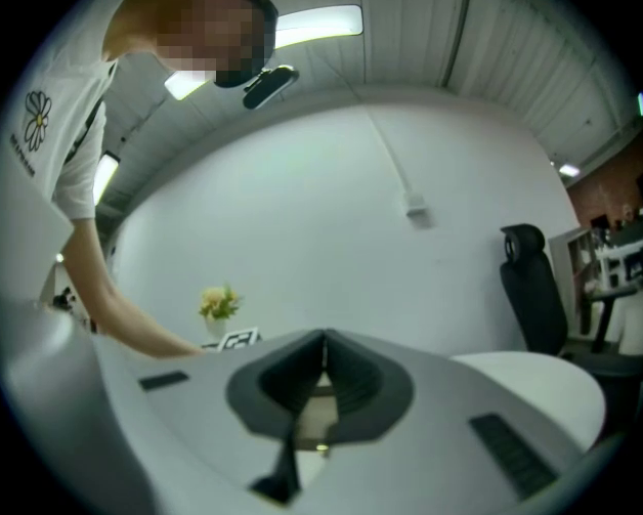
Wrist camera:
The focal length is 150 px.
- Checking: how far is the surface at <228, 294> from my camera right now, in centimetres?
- Approximately 45.5 centimetres.
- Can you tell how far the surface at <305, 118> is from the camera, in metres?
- Approximately 0.832 metres.
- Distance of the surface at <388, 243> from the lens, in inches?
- Approximately 23.5 inches.
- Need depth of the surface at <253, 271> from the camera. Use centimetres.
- Approximately 67.5 centimetres.
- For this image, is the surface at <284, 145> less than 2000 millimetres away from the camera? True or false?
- True.
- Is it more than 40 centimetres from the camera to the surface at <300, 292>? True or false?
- True.
